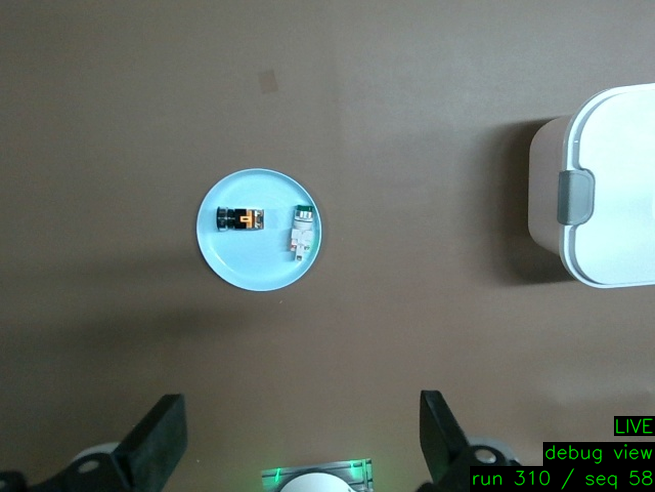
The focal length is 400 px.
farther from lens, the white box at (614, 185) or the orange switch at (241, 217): orange switch
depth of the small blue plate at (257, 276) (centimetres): 62.1
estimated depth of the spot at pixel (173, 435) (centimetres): 13.7
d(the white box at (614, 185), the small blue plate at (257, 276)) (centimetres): 49.0
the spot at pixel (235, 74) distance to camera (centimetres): 55.7
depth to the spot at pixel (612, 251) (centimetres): 47.9
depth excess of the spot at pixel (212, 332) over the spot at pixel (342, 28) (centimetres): 9.0
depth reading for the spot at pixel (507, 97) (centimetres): 58.1
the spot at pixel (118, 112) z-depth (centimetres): 56.1
